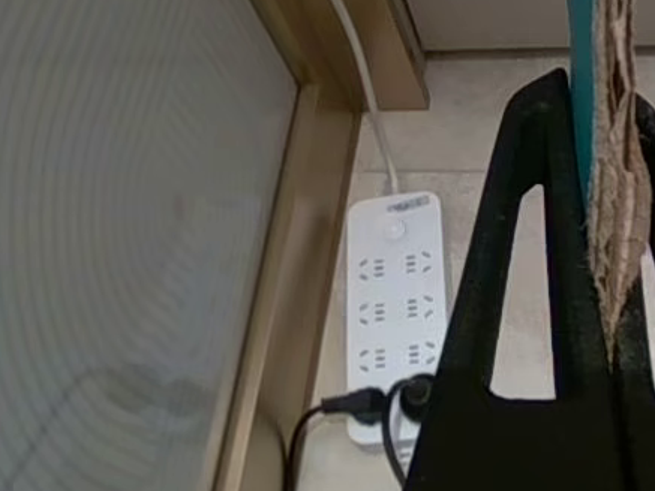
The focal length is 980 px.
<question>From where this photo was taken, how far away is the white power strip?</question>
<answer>85.0 cm</answer>
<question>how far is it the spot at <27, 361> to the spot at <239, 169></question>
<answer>26.4 cm</answer>
